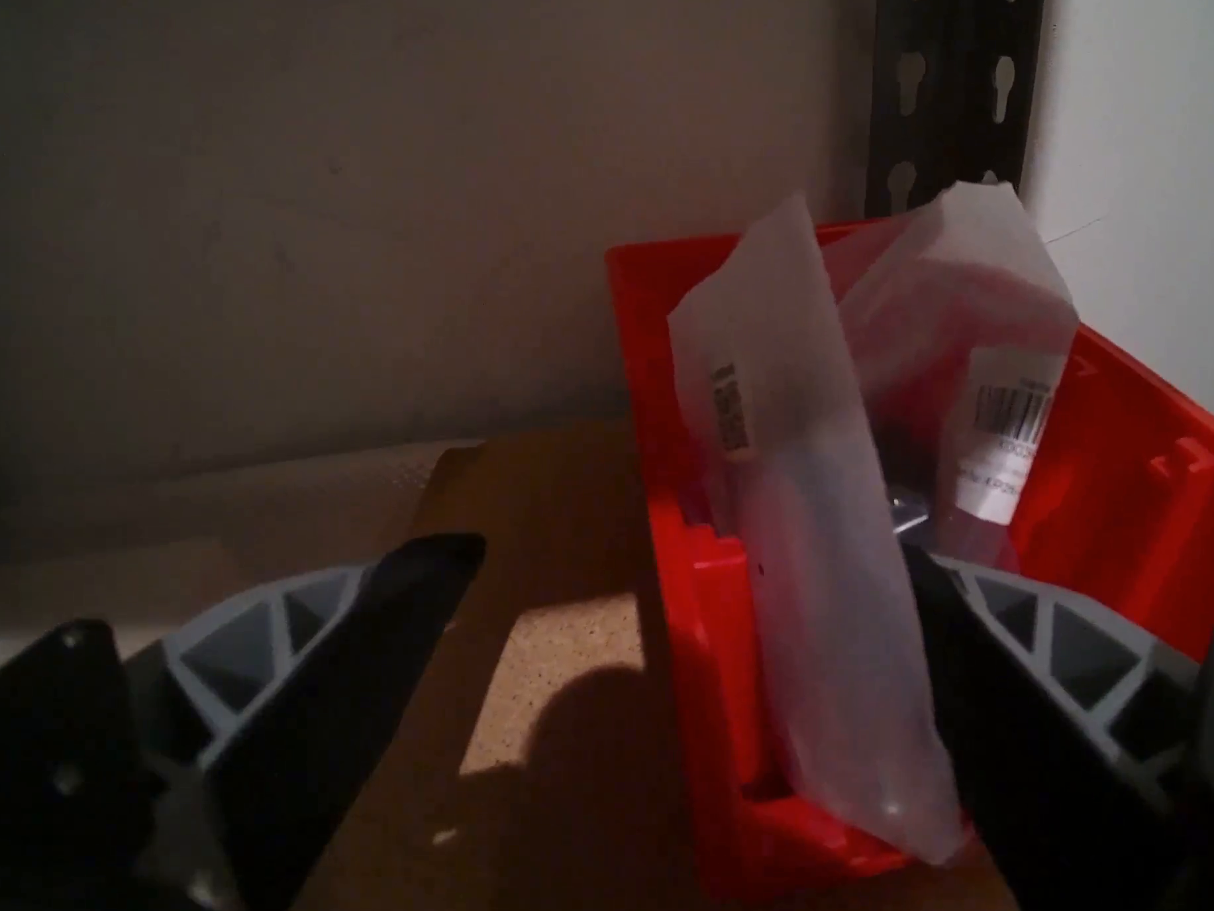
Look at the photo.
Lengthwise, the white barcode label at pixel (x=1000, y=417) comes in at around 3.2 cm.
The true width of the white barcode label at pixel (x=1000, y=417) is 1.6 cm.
